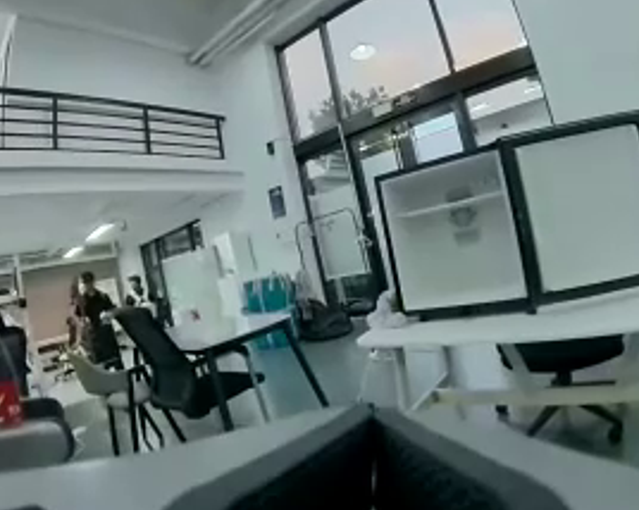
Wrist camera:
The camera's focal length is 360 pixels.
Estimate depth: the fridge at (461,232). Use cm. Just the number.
124

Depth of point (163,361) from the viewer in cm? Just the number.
192

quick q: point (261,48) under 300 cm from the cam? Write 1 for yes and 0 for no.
0

